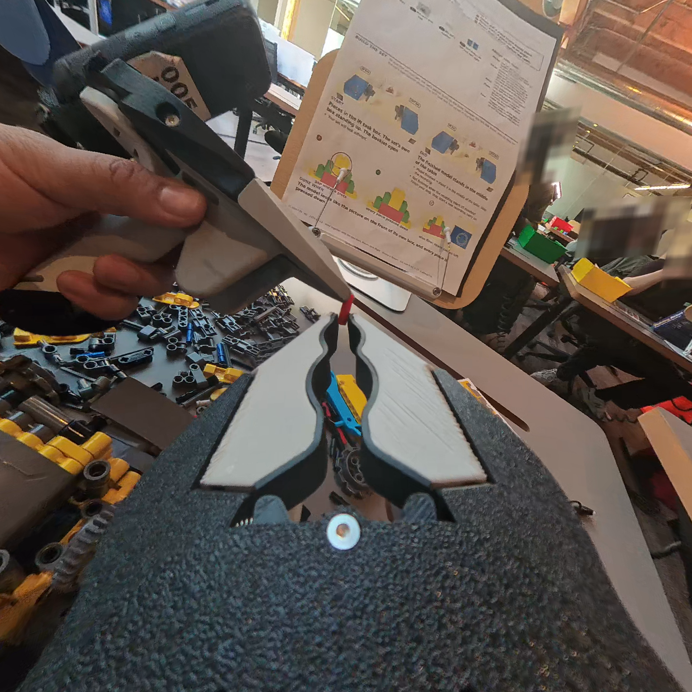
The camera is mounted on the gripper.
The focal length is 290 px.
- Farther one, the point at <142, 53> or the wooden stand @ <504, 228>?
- The wooden stand @ <504, 228>
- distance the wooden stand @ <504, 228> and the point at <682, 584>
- 195.6 cm
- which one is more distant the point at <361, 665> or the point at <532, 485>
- The point at <532, 485>
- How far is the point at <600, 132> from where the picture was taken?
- 489.0 cm
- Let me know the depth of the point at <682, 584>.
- 128.9 cm
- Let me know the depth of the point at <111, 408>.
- 14.4 cm
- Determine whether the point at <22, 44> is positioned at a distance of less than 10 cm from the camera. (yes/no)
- No
